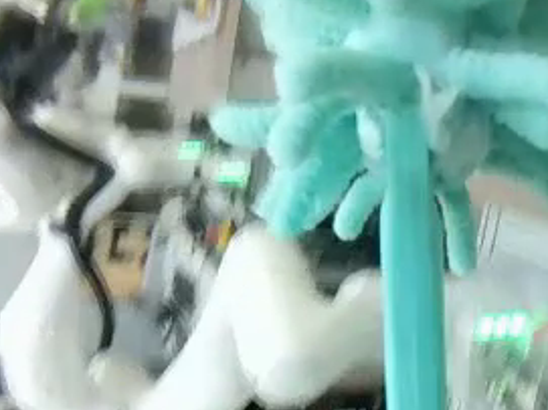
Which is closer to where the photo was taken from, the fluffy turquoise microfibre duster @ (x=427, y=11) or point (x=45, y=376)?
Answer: The fluffy turquoise microfibre duster @ (x=427, y=11)
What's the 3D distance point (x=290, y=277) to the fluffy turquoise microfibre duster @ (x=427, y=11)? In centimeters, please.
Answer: Approximately 77.6 centimeters
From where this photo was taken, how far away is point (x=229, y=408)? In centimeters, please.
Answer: Approximately 92.8 centimeters
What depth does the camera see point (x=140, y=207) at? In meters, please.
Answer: Approximately 3.266 meters
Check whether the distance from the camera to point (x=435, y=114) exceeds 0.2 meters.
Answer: No
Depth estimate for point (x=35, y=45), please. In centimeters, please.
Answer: Approximately 70.5 centimeters
